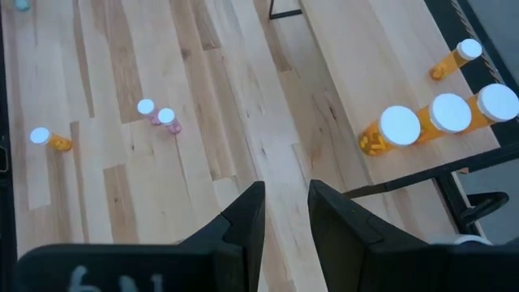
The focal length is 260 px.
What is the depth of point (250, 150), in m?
0.482
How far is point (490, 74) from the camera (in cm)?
158.4
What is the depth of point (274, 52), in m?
0.542
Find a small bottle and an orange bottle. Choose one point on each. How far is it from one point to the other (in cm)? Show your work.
Small bottle: at (392, 132), depth ≈ 27.9 cm
Orange bottle: at (495, 104), depth ≈ 29.9 cm
Gap across the image ≈ 13.3 cm
Depth gap = 29.9 - 27.9 = 2.0 cm
Total distance = √(gap across the image² + depth gap²) = √(13.3² + 2.0²) = 13.4 cm
